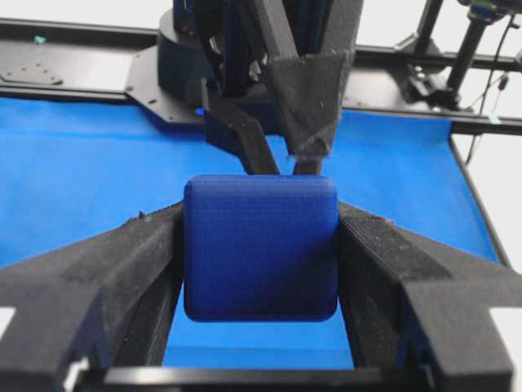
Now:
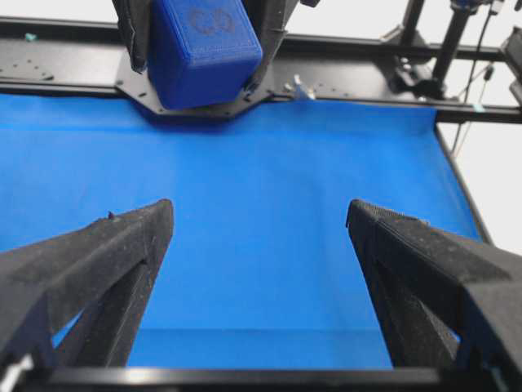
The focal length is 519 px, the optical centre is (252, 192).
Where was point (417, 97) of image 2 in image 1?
[431, 107]
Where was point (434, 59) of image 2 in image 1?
[448, 68]
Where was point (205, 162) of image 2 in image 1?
[214, 171]
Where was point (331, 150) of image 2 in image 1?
[343, 161]
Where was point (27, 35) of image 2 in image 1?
[36, 38]
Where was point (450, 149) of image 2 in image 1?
[464, 161]
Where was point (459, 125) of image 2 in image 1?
[473, 137]
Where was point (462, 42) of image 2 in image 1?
[478, 52]
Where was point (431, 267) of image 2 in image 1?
on the gripper
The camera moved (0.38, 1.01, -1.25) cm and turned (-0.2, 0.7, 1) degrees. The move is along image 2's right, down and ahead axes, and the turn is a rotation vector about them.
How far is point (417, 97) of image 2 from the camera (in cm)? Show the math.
Same point in image 1: (431, 107)
Lens distortion: small
Without the rotation = (431, 107) rotated by (0.2, -0.7, -1) degrees = (423, 102)
Shift in x = 423 − 417 = 6 px, too small to triangulate
Depth ≈ 72.7 cm
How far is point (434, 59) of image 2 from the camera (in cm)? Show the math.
Same point in image 1: (448, 68)
Lens distortion: small
Without the rotation = (448, 68) rotated by (0.2, -0.7, -1) degrees = (439, 63)
Shift in x = 439 − 434 = 5 px, too small to triangulate
Depth ≈ 80.9 cm
